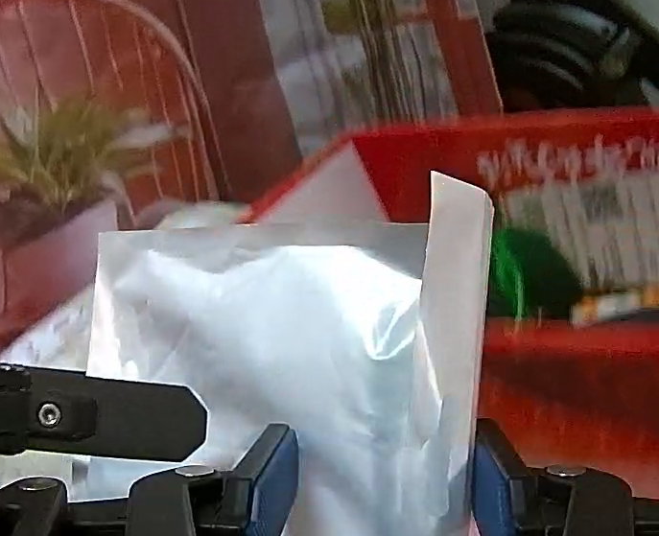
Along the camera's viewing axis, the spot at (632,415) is 22 centimeters out.
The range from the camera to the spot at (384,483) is 13 centimeters.
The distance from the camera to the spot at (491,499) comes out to 11 centimeters.
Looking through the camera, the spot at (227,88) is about 83 centimeters away.
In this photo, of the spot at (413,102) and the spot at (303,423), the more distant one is the spot at (413,102).
